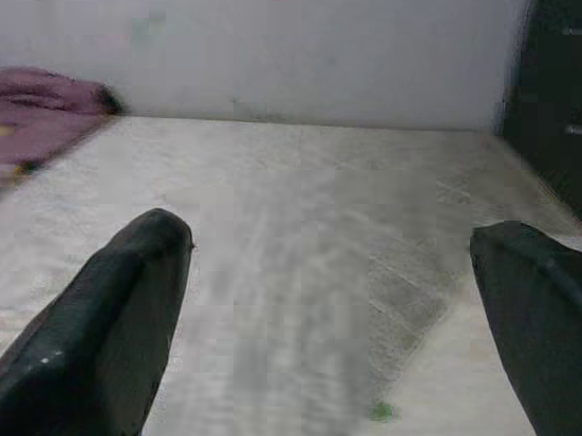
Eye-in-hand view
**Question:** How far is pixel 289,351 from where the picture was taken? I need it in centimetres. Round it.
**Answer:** Pixel 289,351 lies at roughly 60cm from the camera.

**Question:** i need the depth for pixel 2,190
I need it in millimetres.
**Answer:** Along the camera's viewing axis, pixel 2,190 is 989mm out.

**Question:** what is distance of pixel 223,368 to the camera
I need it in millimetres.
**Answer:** In camera coordinates, pixel 223,368 has a depth of 575mm.

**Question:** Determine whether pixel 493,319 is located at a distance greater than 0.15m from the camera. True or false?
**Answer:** false

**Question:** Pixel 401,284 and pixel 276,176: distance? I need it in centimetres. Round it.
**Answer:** The actual distance between pixel 401,284 and pixel 276,176 is close to 45cm.

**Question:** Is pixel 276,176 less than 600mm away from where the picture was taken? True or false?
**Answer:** false

